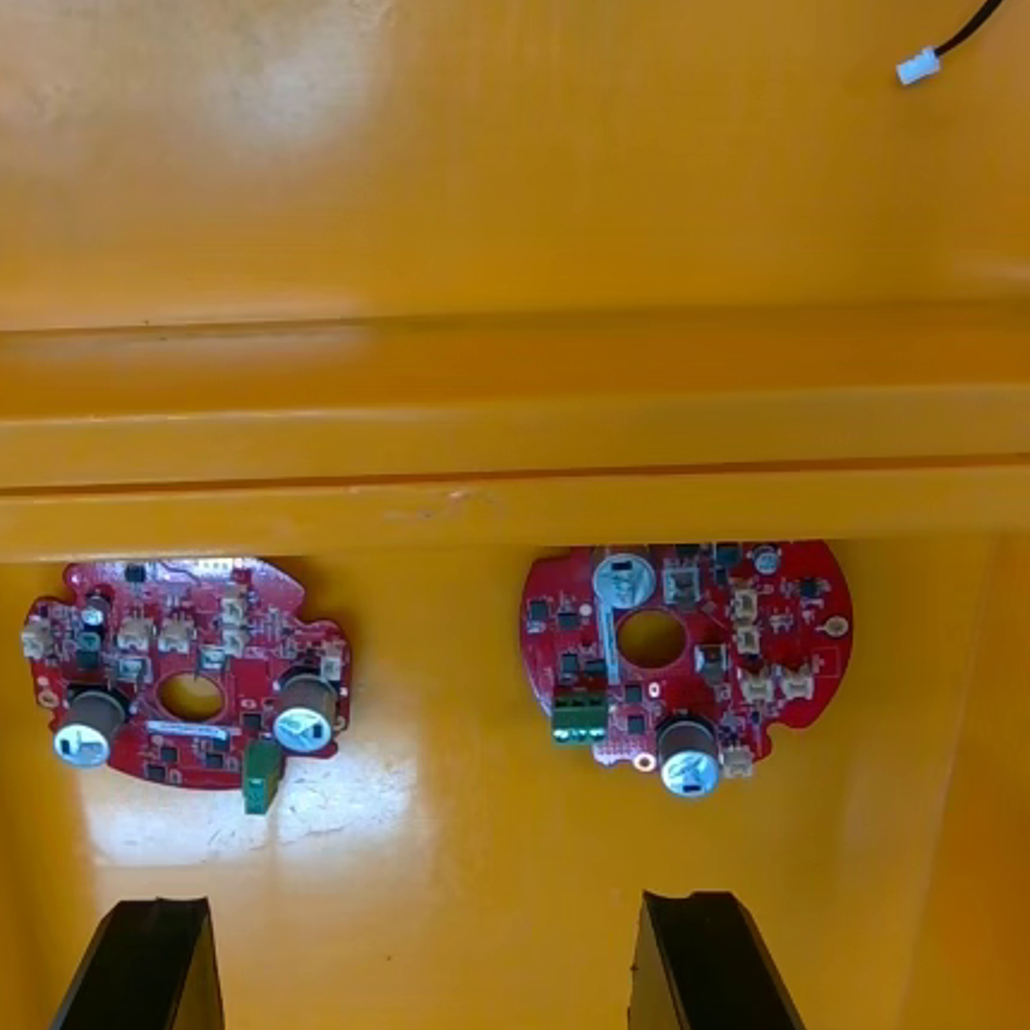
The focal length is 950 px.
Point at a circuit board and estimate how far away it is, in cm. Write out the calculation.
Position in the image: (741, 640)
Opposite edges: (525, 659), (846, 659)
Apparent span = 846 - 525 = 321 px
Physical span ≈ 8.9 cm
Depth = focal length × physical span / apparent span = 950 × 8.9 / 321 = 26.3 cm
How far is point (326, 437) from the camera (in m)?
0.187
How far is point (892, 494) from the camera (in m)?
0.190
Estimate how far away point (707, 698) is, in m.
0.269
